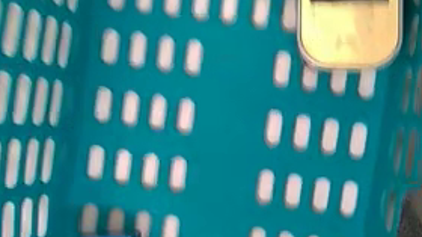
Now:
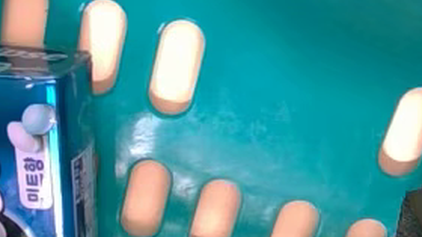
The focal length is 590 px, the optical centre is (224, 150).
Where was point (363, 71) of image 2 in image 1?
[235, 225]
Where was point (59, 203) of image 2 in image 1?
out of view
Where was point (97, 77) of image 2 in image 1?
out of view
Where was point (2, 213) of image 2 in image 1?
out of view
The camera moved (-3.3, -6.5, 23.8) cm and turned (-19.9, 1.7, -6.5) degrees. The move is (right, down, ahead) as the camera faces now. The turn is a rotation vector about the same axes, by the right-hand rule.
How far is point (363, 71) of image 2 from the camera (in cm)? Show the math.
Same point in image 1: (235, 225)
Lens distortion: small
Without the rotation = (235, 225) rotated by (19.9, -1.7, 6.5) degrees = (221, 18)
Parallax in x = 221 - 363 = -142 px
Pixels from centre = 221 - 224 = -3 px
Depth = (focal length * move right - pixels from centre * move ahead) / parallax = (590 * (-3.3) - (-3) * 23.8) / (-142) = (-1947 - (-71.4)) / (-142) = -1875.6 / (-142) = 13.2 cm
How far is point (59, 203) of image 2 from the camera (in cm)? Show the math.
Same point in image 1: out of view, so can't triangulate
Depth: about 12.5 cm
